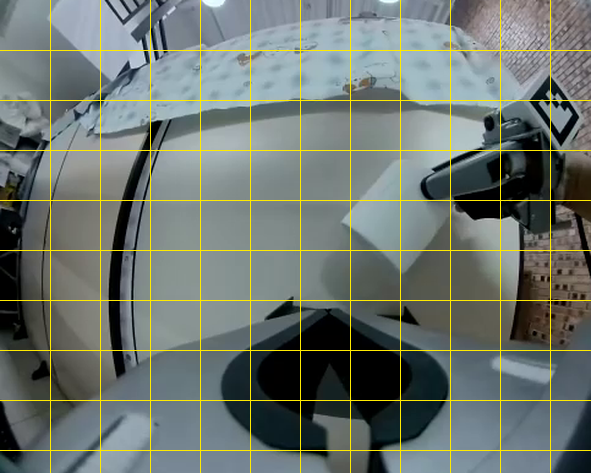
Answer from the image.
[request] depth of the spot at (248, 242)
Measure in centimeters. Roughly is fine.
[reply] 34 centimetres
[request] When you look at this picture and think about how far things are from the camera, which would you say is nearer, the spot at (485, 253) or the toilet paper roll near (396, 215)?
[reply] The toilet paper roll near (396, 215)
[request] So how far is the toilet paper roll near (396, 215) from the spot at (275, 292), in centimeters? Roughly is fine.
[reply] 23 centimetres
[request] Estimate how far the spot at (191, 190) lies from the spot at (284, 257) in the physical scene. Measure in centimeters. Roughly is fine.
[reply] 28 centimetres
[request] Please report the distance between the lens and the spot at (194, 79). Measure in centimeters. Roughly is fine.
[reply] 43 centimetres
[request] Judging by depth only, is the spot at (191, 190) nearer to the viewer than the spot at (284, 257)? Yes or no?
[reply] No
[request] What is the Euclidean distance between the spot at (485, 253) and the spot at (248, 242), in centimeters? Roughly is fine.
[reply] 41 centimetres
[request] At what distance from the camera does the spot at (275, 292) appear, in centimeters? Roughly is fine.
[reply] 31 centimetres
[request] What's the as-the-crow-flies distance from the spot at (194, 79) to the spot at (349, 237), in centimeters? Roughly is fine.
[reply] 65 centimetres
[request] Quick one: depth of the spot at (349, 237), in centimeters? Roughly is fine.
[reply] 28 centimetres
